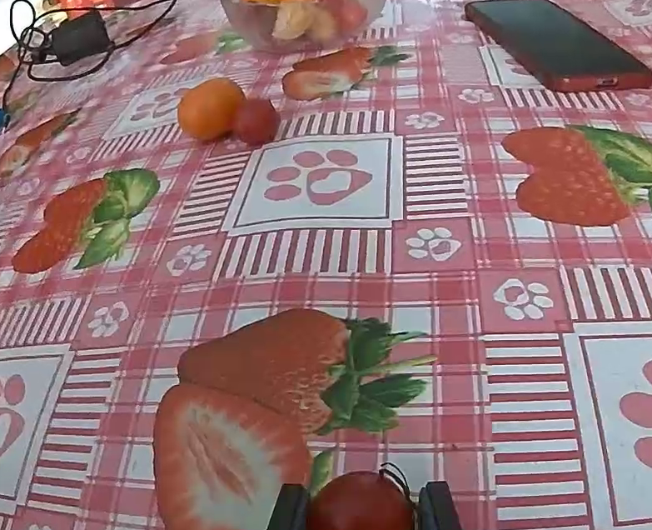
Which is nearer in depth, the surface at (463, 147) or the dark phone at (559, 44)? surface at (463, 147)
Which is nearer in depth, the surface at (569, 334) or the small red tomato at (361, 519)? small red tomato at (361, 519)
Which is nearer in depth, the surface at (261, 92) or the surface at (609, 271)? surface at (609, 271)
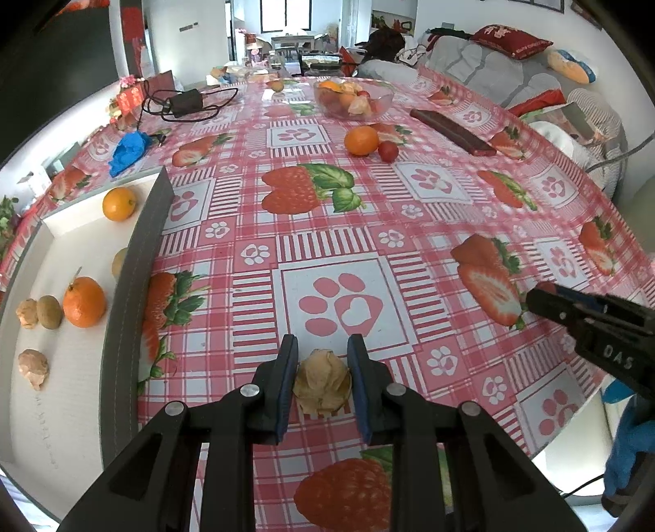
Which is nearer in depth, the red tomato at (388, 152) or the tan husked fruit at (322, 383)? tan husked fruit
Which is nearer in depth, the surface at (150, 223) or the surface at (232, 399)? surface at (232, 399)
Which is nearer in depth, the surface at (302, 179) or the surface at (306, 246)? surface at (306, 246)
